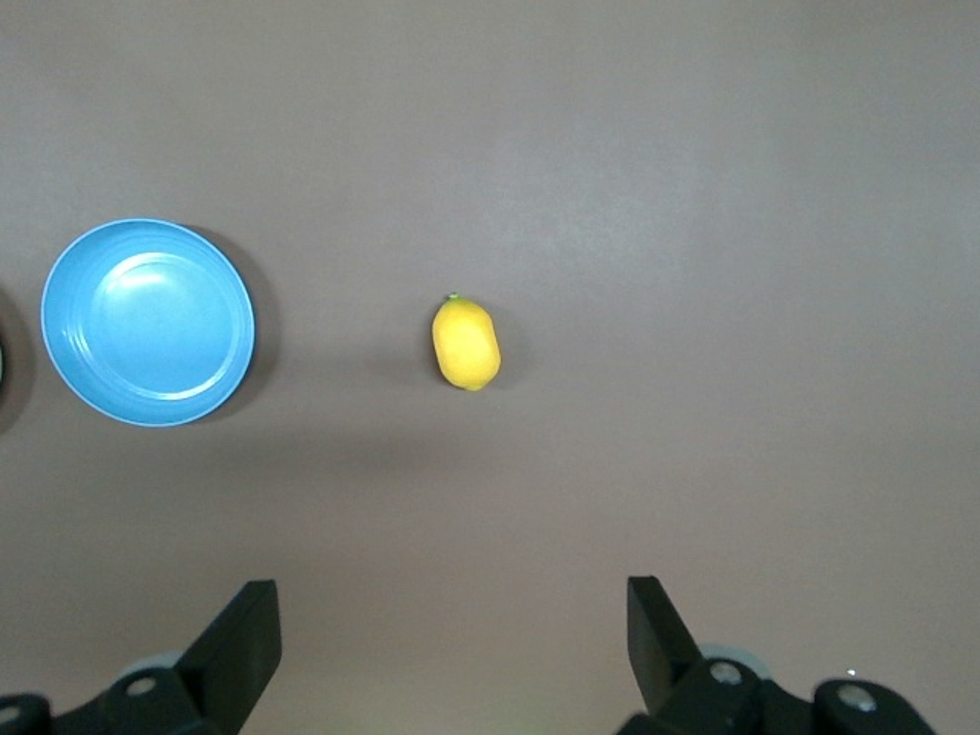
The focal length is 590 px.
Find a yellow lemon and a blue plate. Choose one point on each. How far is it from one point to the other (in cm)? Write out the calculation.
Yellow lemon: pixel (467, 352), depth ~ 54.2 cm
Blue plate: pixel (147, 322), depth ~ 57.5 cm
Gap across the image ~ 31.6 cm
Depth gap = 57.5 - 54.2 = 3.3 cm
Straight-line distance = sqrt(gap across the image**2 + depth gap**2) = sqrt(31.6**2 + 3.3**2) = 31.8 cm
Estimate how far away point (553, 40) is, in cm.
55.3
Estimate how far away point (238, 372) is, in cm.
57.2
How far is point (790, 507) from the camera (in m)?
0.635
